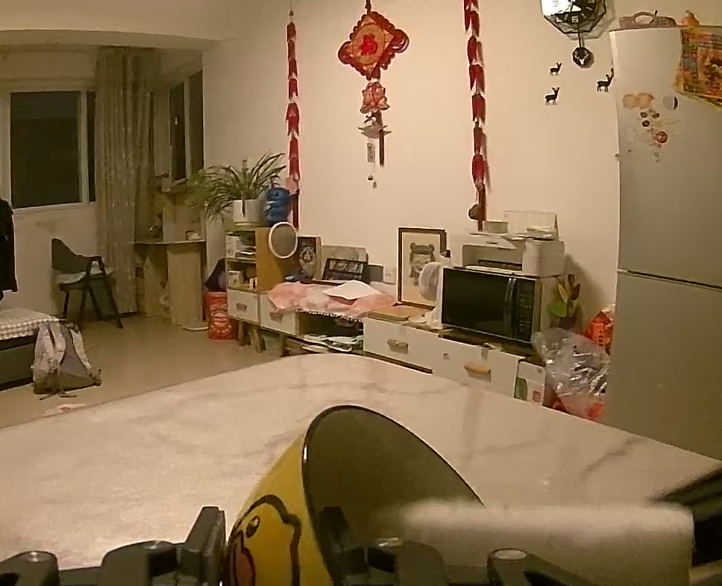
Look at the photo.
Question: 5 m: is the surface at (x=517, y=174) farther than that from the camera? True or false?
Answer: False

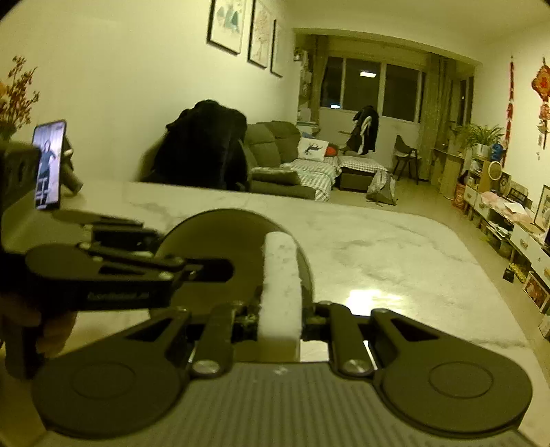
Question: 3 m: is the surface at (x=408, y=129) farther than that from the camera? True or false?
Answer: True

